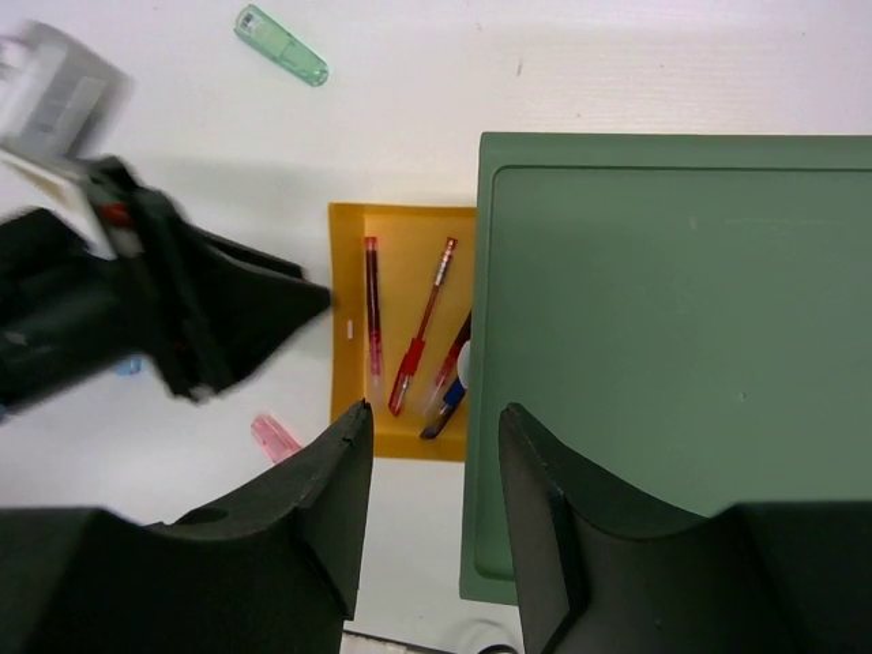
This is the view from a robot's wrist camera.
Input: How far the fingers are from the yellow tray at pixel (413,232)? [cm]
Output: About 29.6 centimetres.
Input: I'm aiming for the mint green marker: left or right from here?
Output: For the mint green marker, it's left.
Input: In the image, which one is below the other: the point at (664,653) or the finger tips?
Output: In the image, the point at (664,653) is below the finger tips.
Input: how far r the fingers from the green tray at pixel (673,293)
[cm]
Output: The gap is 10.6 centimetres.
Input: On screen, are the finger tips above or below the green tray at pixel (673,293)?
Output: In the photo, the finger tips are below the green tray at pixel (673,293).
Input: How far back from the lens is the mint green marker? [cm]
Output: That's 42.1 centimetres.
